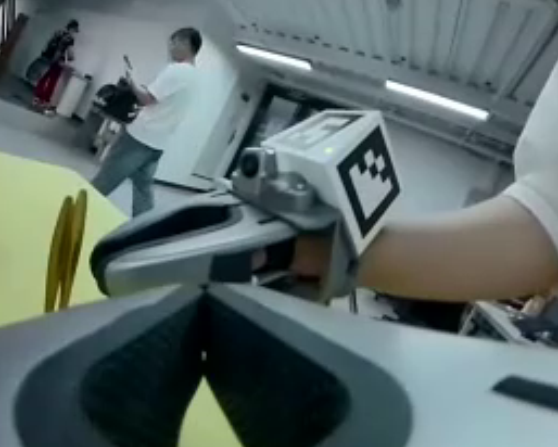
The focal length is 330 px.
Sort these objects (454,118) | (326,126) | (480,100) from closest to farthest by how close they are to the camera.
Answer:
(326,126)
(480,100)
(454,118)

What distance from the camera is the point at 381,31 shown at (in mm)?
3034

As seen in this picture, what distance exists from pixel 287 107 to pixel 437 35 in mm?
2419

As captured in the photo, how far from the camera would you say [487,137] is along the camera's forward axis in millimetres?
4110

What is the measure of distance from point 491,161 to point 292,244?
208.16 inches

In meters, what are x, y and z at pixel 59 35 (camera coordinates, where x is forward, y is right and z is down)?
(3.531, -3.166, -2.640)

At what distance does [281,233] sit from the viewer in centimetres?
19.4

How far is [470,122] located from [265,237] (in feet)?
15.142

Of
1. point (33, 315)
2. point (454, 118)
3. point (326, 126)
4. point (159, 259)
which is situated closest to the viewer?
point (159, 259)

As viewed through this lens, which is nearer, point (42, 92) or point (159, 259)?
point (159, 259)

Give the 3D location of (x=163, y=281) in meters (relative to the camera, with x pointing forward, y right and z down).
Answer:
(0.165, -0.057, 0.031)

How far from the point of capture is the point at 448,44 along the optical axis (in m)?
2.812

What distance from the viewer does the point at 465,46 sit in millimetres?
2721

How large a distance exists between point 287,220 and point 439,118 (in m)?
4.826

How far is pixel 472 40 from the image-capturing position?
2582 millimetres

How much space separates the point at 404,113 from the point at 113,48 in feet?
14.011

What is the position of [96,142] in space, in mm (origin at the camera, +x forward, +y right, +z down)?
(3643, -2294, -954)

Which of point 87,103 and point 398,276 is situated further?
point 87,103

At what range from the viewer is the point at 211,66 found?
4.046 m

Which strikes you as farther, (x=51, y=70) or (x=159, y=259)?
(x=51, y=70)

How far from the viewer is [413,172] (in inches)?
181.83

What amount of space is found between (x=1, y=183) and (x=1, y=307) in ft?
0.972

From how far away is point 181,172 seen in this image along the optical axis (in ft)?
14.715
